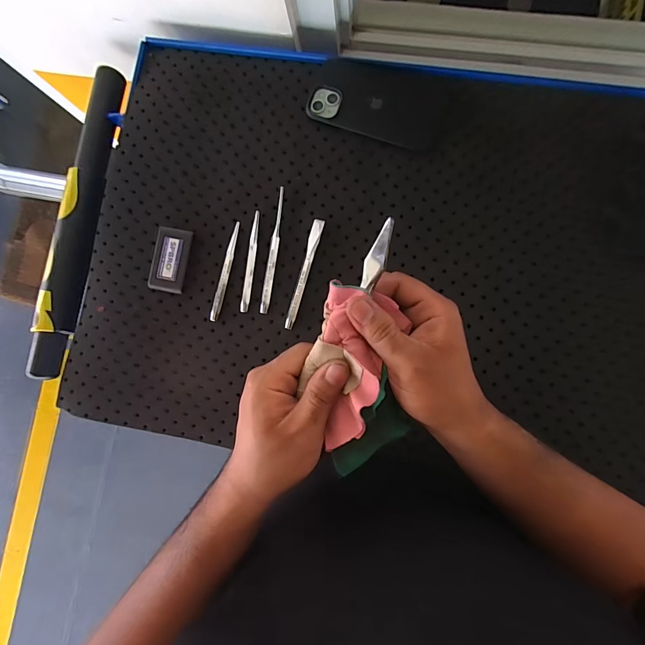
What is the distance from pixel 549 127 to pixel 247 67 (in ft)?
1.187

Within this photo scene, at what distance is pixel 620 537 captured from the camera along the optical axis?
269mm

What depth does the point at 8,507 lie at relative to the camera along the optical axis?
1718 mm

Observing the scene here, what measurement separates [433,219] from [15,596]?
2180 millimetres

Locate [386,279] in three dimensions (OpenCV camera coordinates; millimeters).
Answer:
(46, -31, 262)

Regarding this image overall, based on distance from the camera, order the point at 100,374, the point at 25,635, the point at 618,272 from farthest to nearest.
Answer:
the point at 25,635 > the point at 100,374 > the point at 618,272

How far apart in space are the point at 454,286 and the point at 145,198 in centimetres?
37.6

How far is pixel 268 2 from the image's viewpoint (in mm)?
404

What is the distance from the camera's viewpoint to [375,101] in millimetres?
410

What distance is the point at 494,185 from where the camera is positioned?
401 millimetres

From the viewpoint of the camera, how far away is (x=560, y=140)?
398mm

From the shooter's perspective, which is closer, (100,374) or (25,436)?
(100,374)

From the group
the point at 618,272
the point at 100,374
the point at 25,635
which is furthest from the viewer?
the point at 25,635

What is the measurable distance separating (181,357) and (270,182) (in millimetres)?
233

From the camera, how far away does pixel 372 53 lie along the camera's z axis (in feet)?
1.587

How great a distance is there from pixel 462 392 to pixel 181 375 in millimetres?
318

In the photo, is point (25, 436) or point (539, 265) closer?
point (539, 265)

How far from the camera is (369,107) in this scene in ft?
1.351

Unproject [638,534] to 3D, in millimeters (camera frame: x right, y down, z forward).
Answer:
(237, 159, 272)

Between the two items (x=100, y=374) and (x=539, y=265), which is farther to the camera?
(x=100, y=374)

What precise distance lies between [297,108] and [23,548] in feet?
6.621

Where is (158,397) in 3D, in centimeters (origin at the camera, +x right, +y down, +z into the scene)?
(-19.2, 8.8, 42.6)

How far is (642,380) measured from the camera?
1.218 feet
